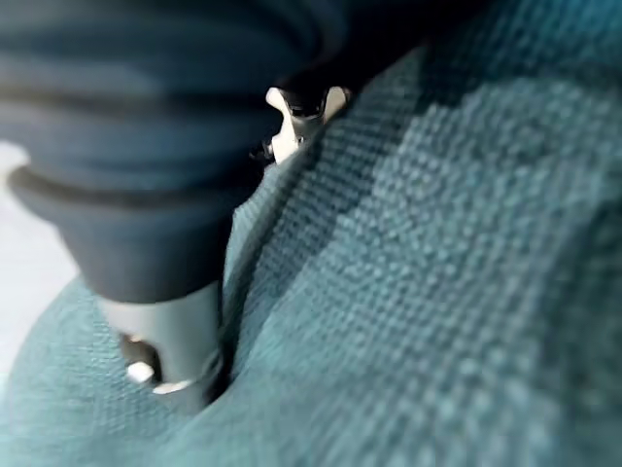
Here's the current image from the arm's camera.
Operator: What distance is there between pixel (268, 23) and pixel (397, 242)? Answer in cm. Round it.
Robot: 4 cm
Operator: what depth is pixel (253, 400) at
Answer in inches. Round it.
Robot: 3 in
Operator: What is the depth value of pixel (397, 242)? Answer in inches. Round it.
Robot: 2 in
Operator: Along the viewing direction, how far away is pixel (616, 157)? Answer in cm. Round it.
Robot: 4 cm
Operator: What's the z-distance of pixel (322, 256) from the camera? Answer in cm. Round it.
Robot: 7 cm
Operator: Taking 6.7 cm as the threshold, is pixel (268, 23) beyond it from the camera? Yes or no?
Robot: No
